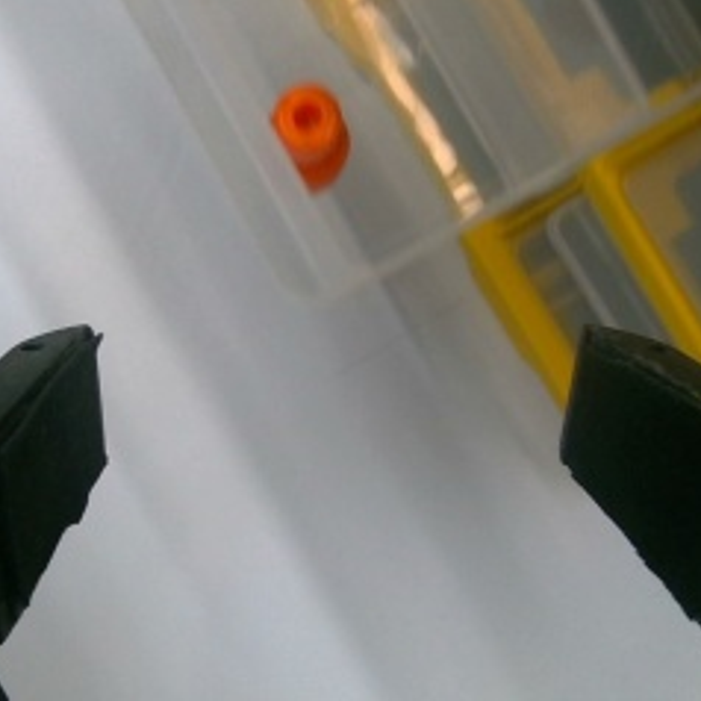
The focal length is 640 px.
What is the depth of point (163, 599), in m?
0.30
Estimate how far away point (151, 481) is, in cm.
30.8
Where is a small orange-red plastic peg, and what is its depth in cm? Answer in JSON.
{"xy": [310, 128], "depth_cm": 27.7}
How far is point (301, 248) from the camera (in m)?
0.32
